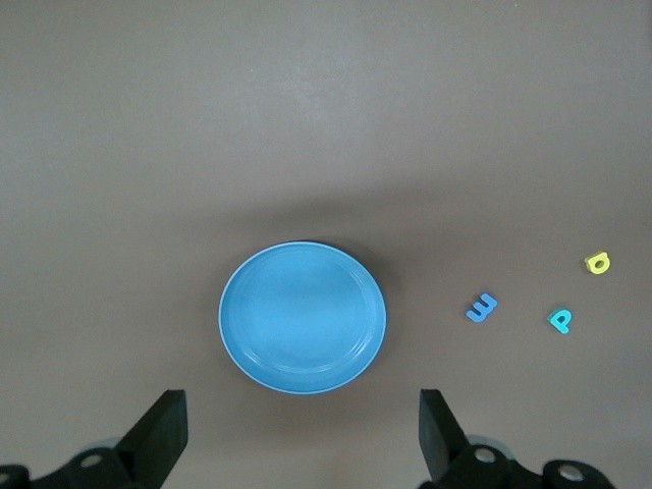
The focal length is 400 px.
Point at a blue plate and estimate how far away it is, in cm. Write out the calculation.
Position in the image: (302, 308)
Opposite edges: (219, 317), (385, 317)
Apparent span = 385 - 219 = 166 px
Actual span: about 19.6 cm
Distance = focal length * actual span / apparent span = 400 * 19.6 / 166 = 47.2 cm
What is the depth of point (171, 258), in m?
0.47
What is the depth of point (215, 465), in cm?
54.9
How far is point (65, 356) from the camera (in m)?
0.50
